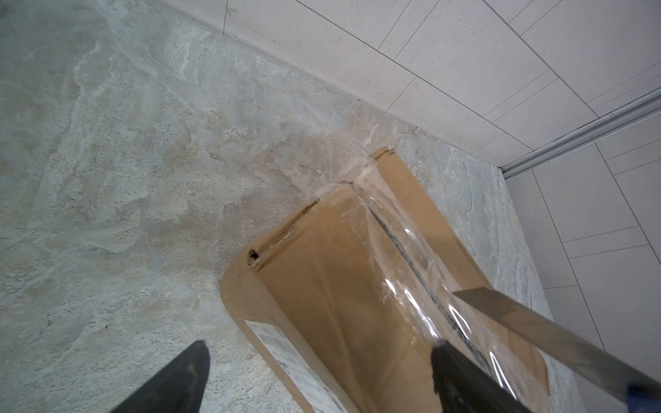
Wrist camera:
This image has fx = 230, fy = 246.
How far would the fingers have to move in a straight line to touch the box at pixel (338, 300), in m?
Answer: Approximately 0.02 m
